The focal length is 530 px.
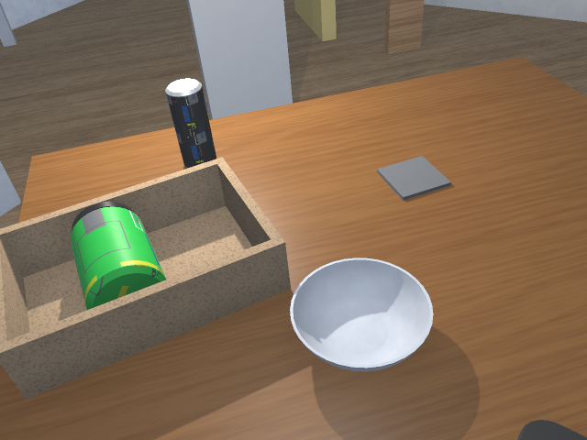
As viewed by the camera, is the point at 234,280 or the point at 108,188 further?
the point at 108,188

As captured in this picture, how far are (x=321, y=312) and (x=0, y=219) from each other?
1.800 metres

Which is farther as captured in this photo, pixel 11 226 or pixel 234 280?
pixel 11 226

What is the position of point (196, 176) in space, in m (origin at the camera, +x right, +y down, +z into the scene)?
(-0.129, -0.058, 0.703)

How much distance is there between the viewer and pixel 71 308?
62.4cm

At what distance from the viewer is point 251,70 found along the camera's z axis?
2.168m

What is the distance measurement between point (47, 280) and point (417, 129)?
0.601 m

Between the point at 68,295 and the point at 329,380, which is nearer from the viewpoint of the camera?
the point at 329,380

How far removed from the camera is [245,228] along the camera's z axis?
684 millimetres

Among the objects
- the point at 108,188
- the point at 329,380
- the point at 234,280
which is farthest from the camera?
the point at 108,188

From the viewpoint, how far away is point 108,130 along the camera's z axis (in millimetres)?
2441

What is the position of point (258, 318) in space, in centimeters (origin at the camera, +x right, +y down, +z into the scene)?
(-4.0, 11.1, 59.4)

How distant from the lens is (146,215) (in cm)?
70.3

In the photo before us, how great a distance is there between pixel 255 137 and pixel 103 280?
429mm

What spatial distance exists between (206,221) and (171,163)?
17.5 cm

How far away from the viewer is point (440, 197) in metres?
0.734

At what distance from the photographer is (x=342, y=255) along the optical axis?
661 millimetres

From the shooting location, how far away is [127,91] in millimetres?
2749

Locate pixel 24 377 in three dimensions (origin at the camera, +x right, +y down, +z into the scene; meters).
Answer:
(-0.265, 0.155, 0.519)

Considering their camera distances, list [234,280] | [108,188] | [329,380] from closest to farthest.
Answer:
[329,380], [234,280], [108,188]

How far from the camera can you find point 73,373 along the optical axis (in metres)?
0.546

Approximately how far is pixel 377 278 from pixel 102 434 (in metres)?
0.322

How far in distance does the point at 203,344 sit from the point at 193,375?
3.9 cm
